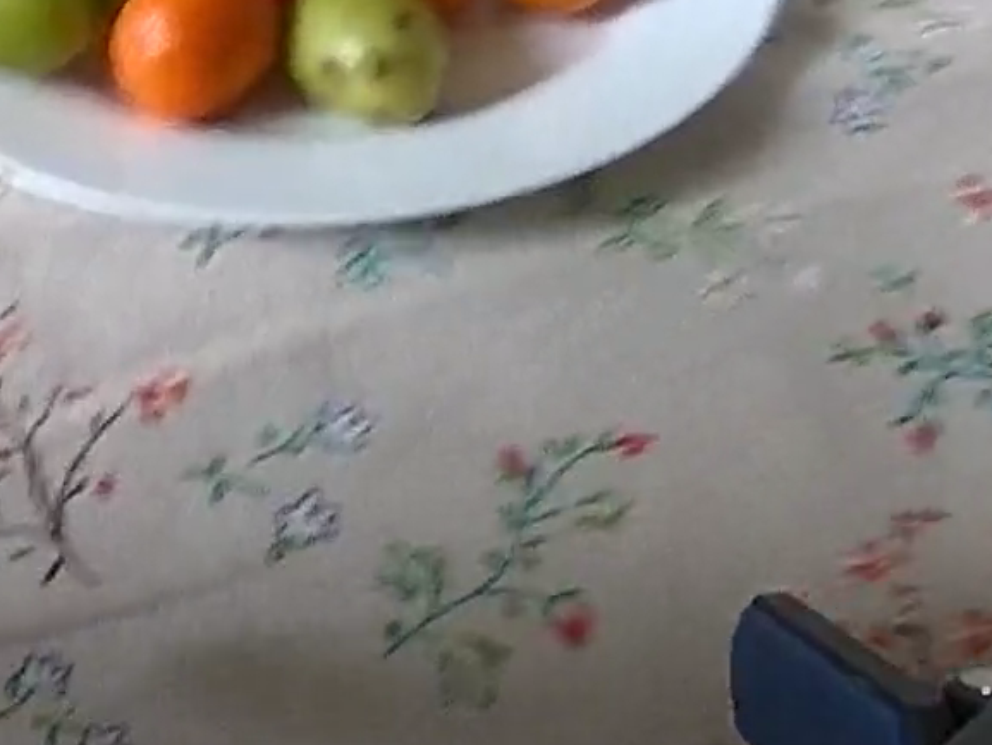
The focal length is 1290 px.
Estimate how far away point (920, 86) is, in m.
0.252
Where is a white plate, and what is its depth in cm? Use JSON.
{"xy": [544, 100], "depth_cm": 24.1}
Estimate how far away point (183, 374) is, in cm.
21.1
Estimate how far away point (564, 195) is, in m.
0.237
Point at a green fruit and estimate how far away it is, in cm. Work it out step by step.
Position in the image: (372, 54)
Edges: (289, 27), (446, 66)
Apparent size = √((446 - 289)² + (66 - 27)²) = 162 px
Actual size ≈ 3.0 cm
Distance from the camera = focal length · actual size / apparent size = 1290 · 3.0 / 162 = 23.9 cm
